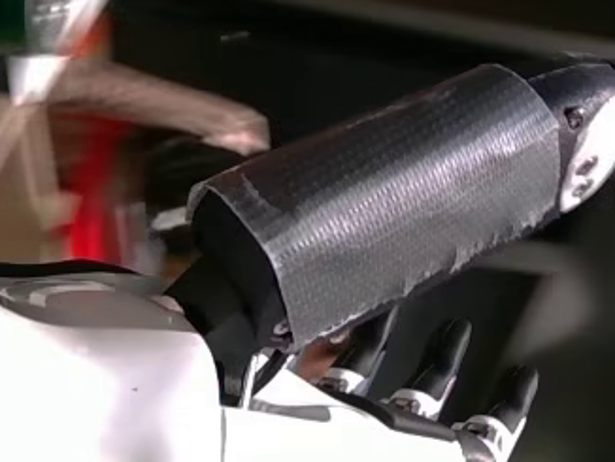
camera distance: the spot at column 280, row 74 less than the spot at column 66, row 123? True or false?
False.
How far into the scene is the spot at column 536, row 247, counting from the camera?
3.67 meters.
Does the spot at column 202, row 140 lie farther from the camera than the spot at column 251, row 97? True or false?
False.
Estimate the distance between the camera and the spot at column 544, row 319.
3.99 meters.
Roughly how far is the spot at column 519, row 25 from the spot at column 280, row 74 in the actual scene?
1.05 meters.
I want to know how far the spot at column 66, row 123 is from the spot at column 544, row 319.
2.90 meters.
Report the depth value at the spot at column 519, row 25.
2.87 meters.
